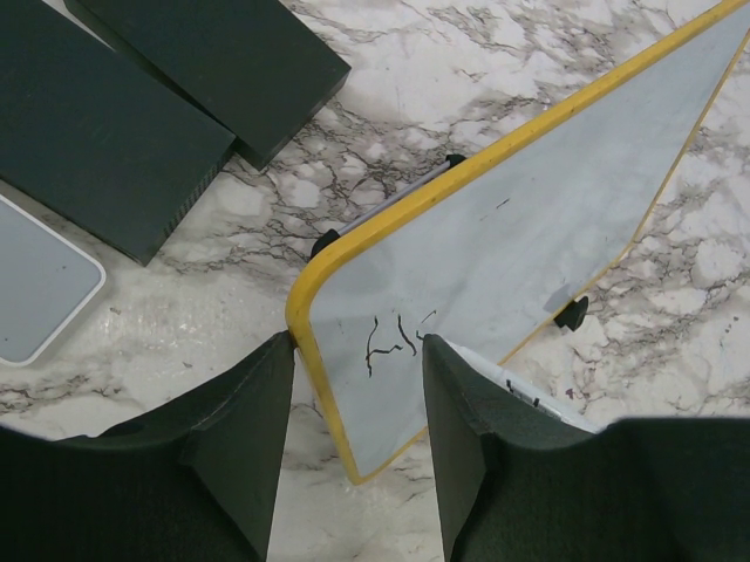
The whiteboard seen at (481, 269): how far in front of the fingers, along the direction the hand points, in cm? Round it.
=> It's 6 centimeters.
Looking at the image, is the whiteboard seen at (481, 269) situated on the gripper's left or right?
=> Right, as far as I can tell.
